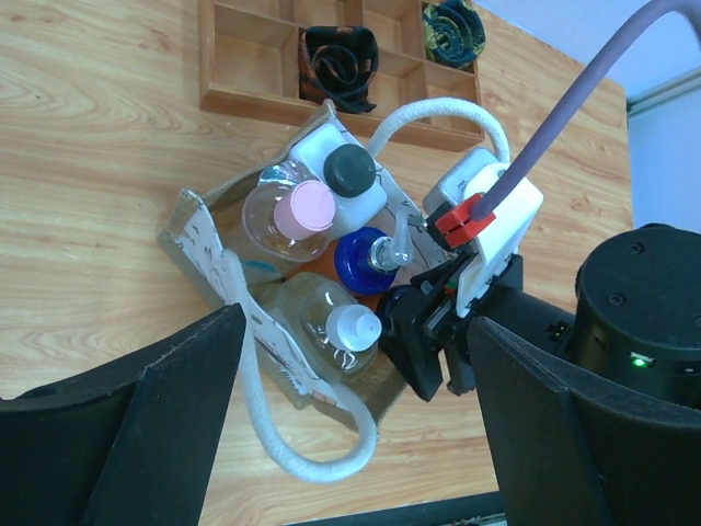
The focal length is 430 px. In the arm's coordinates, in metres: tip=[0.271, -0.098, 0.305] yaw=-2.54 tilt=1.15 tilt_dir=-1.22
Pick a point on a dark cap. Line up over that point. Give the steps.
Dark cap: at (348, 164)
Going straight down, the gripper lands at: (207, 342)
Error right in the picture ≈ 0.050 m
Error up in the picture ≈ 0.116 m
Picture right, in the arm's axes = (cos(yaw), sin(yaw)) = (cos(-2.54), sin(-2.54)) = (-0.824, -0.566)
Picture up, in the arm's axes = (-sin(yaw), cos(yaw)) = (0.566, -0.824)
Move = error right * picture right + error up * picture up = 0.050 * (-0.824, -0.566) + 0.116 * (0.566, -0.824) = (0.024, -0.124) m
Goal = tip + move = (0.271, -0.098) + (0.024, -0.124) = (0.295, -0.222) m
Length of the move = sqrt(0.024^2 + (-0.124)^2) = 0.126 m
Lined up before the move (within 0.02 m)? 0.126 >= 0.02, so no
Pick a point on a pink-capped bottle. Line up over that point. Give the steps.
Pink-capped bottle: at (280, 235)
Going straight down, the gripper lands at: (207, 342)
Error right in the picture ≈ 0.010 m
Error up in the picture ≈ 0.062 m
Picture right, in the arm's axes = (cos(yaw), sin(yaw)) = (cos(-2.54), sin(-2.54)) = (-0.824, -0.566)
Picture up, in the arm's axes = (-sin(yaw), cos(yaw)) = (0.566, -0.824)
Move = error right * picture right + error up * picture up = 0.010 * (-0.824, -0.566) + 0.062 * (0.566, -0.824) = (0.027, -0.057) m
Goal = tip + move = (0.271, -0.098) + (0.027, -0.057) = (0.298, -0.155) m
Length of the move = sqrt(0.027^2 + (-0.057)^2) = 0.063 m
Lined up before the move (within 0.02 m)? 0.063 >= 0.02, so no
